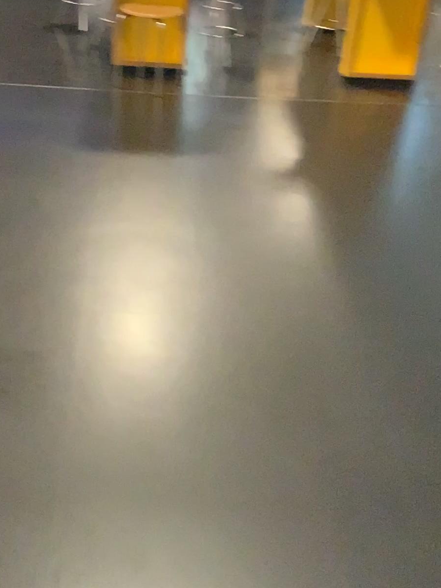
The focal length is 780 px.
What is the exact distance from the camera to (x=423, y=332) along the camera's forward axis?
2.54 m

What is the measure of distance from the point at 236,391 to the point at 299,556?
1.84 feet

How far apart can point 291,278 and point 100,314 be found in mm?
716

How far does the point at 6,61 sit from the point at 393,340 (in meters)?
3.35

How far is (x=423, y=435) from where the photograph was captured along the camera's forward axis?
83.2 inches

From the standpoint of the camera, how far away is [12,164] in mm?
3407

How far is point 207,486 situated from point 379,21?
12.3 ft

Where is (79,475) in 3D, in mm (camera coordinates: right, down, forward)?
(-336, 429, 1870)

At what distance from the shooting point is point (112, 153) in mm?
3608

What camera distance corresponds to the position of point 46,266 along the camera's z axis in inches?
105

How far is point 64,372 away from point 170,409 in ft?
1.08

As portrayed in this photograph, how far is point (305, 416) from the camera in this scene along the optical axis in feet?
7.01

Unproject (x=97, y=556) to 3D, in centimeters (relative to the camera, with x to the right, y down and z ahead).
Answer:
(-26, 55, 168)

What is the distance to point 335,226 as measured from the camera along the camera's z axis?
10.3 feet

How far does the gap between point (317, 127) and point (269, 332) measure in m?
2.01

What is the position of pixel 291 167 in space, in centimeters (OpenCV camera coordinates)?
(34, -59, 365)

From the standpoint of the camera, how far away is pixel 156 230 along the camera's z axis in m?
2.98

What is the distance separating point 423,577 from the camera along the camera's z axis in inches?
67.8
